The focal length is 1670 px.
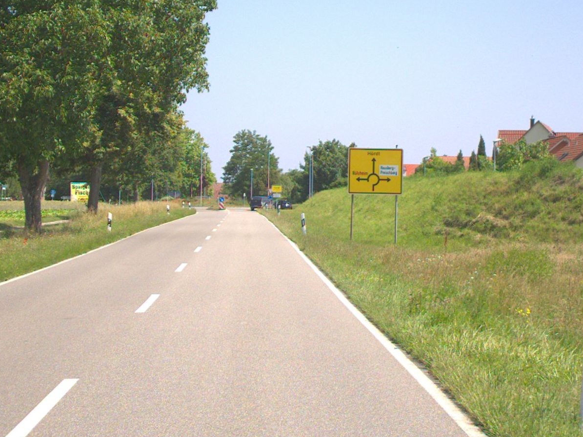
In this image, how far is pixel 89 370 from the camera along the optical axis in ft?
46.8

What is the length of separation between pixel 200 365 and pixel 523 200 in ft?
141

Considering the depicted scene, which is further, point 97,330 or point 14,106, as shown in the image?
point 14,106

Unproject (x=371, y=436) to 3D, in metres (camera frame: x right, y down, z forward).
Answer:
(0.51, 1.39, 10.71)

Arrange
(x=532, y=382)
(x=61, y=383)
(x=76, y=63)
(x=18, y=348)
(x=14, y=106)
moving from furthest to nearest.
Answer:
1. (x=14, y=106)
2. (x=76, y=63)
3. (x=18, y=348)
4. (x=61, y=383)
5. (x=532, y=382)

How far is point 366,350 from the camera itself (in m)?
16.7

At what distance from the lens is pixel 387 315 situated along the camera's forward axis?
69.4ft

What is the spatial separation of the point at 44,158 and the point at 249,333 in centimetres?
4123

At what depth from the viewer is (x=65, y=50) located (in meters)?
55.8

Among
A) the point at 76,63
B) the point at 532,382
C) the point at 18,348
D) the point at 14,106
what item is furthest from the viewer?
the point at 14,106

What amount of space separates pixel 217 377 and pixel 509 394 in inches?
120

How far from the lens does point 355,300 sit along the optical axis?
25205mm

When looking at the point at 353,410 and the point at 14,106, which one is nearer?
the point at 353,410

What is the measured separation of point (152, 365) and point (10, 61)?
41466 mm

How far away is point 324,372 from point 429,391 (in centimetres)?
150

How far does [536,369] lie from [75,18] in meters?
43.0

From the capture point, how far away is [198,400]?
40.6 feet

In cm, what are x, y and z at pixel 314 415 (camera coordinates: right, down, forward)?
(16, 137, 1170)

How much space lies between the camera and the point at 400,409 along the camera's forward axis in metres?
12.1

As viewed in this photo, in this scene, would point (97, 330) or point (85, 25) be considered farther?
point (85, 25)

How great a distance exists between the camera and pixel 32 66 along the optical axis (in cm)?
5361

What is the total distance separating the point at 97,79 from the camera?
54.0m

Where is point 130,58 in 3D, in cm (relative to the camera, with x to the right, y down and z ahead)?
(-539, -532, 5591)
